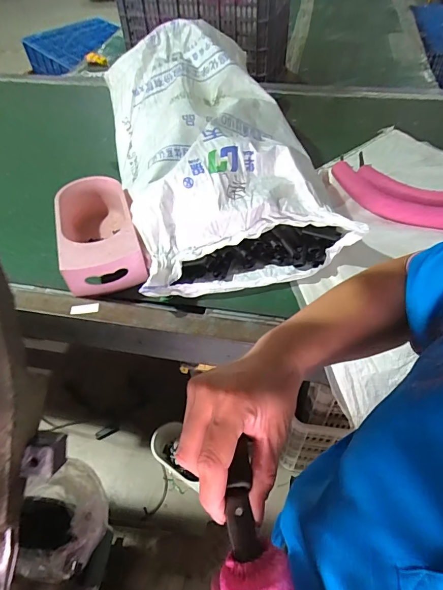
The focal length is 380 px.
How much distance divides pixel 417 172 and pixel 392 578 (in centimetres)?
106.5

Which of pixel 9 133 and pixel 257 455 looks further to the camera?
pixel 9 133

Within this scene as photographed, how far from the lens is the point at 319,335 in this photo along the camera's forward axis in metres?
0.325

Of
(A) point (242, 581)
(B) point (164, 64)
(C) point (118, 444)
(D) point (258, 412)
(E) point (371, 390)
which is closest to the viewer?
(A) point (242, 581)

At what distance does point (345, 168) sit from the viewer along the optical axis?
3.446 ft

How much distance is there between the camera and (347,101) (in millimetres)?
1802

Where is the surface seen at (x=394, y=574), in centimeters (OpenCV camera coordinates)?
(8.8, 14.3, 19.5)

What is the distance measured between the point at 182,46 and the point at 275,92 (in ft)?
3.238

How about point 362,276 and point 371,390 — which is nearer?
point 362,276

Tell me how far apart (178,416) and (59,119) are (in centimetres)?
144.9

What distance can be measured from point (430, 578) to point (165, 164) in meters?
0.847

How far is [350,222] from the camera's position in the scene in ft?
2.401

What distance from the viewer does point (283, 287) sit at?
762 mm

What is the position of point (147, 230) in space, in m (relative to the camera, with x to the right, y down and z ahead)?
(-0.146, -0.126, 0.744)

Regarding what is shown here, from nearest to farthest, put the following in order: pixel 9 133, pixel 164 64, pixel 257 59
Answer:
pixel 164 64
pixel 9 133
pixel 257 59

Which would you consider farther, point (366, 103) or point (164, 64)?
point (366, 103)

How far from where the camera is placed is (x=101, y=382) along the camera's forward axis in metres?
1.672

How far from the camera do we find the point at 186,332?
2.244ft

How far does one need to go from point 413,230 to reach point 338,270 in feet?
0.773

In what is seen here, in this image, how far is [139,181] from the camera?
0.863m

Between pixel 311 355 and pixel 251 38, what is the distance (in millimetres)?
2602

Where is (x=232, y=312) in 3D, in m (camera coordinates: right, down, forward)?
(0.021, 0.033, 0.720)

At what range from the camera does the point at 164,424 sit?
137.6cm
